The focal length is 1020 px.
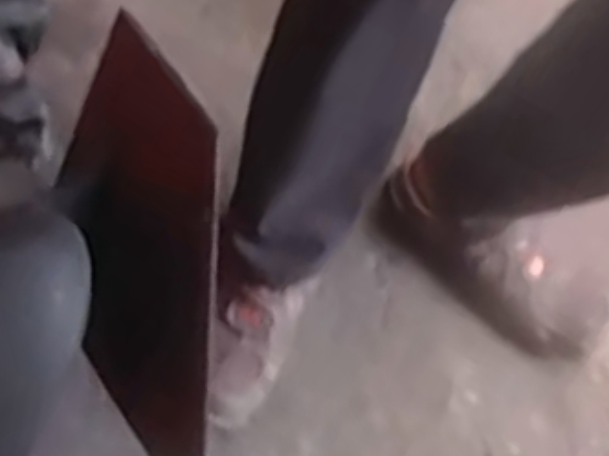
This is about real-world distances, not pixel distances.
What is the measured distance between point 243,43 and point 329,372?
1.326ft

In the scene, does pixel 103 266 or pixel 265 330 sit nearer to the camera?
pixel 103 266

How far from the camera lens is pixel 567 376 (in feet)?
3.403

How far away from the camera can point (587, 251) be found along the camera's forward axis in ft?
3.473

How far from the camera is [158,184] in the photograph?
536 millimetres

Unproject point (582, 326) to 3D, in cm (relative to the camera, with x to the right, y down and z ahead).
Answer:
(26.8, 9.7, 103.0)

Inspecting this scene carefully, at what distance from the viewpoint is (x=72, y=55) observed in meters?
1.088

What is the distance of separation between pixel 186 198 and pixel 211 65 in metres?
0.640

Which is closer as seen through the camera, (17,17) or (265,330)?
(17,17)

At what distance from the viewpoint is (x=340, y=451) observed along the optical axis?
3.111 ft

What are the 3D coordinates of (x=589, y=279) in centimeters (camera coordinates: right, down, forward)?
(27.9, 5.2, 104.9)

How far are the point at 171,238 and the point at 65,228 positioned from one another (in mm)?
57

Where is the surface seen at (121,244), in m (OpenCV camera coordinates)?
(-0.096, 0.009, 0.535)

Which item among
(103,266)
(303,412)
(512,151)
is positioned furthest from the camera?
(303,412)

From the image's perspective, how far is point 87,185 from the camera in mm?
547

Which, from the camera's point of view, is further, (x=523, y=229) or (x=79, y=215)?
(x=523, y=229)

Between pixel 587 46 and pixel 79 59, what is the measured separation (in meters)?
0.540

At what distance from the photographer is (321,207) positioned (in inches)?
34.13

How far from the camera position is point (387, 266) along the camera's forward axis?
103.7 cm

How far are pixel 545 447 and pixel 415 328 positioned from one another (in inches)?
6.46

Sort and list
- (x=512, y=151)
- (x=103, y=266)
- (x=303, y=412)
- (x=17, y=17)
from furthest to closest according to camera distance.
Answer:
(x=303, y=412)
(x=512, y=151)
(x=17, y=17)
(x=103, y=266)

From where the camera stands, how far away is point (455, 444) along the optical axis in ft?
3.223

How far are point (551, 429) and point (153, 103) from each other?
61.2 centimetres
